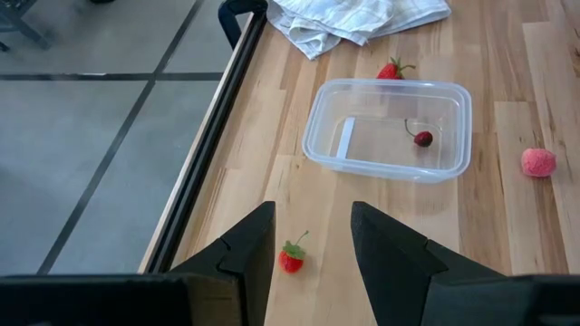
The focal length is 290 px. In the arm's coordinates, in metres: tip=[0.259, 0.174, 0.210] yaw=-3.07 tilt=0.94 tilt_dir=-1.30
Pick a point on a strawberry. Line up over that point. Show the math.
Strawberry: at (290, 258)
Going straight down, the gripper lands at: (361, 299)
Gap right in the image ≈ -0.069 m
Gap up in the image ≈ 0.042 m
Image right, in the arm's axes = (cos(yaw), sin(yaw)) = (cos(-3.07), sin(-3.07)) = (-0.997, -0.072)
Image up, in the arm's axes = (-sin(yaw), cos(yaw)) = (0.072, -0.997)
Move = gap right × image right + gap up × image up = -0.069 × (-0.997, -0.072) + 0.042 × (0.072, -0.997) = (0.072, -0.037) m
New position = tip + move = (0.259, 0.174) + (0.072, -0.037) = (0.331, 0.137) m
Length of the move = √(0.072² + (-0.037)²) = 0.081 m
Lined up before moving (within 0.02 m)? 0.081 ≥ 0.02, so no
